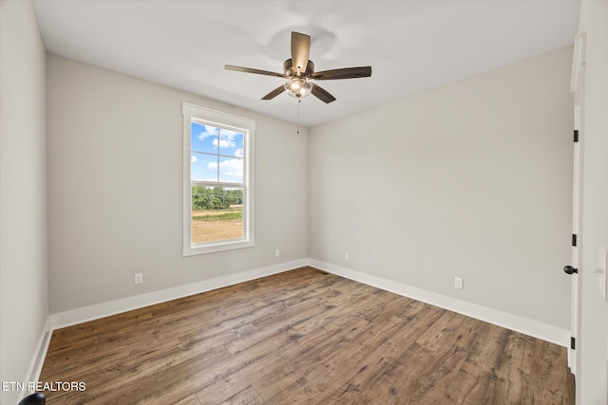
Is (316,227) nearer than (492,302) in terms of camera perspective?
No

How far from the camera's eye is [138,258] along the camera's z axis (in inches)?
113

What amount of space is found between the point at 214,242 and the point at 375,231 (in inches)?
96.0

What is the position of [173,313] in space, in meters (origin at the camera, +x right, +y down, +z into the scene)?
(-1.49, 1.27, 2.75)

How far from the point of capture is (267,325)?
2516 millimetres

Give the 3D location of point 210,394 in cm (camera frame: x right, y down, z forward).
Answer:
(-63, 130, 164)

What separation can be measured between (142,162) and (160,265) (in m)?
1.28

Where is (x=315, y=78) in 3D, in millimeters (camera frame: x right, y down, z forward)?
(104, -1093, 2121)

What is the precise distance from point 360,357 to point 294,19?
281 cm

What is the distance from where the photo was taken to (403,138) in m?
3.32

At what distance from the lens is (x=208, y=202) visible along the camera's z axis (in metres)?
3.56

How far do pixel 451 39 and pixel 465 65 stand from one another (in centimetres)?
56

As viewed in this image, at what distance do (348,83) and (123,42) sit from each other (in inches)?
90.4

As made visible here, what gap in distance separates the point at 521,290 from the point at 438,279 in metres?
0.77

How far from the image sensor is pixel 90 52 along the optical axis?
2355 millimetres

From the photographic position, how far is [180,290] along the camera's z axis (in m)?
3.19

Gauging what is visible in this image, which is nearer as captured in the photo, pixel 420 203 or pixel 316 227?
pixel 420 203

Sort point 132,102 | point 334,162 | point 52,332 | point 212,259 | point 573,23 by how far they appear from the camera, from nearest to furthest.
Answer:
point 573,23 → point 52,332 → point 132,102 → point 212,259 → point 334,162

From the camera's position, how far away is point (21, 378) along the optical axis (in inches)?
59.6

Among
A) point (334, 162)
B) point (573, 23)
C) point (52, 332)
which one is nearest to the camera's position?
point (573, 23)

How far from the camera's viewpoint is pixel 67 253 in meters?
2.45

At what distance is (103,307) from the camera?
8.64ft

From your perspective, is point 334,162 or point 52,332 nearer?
point 52,332
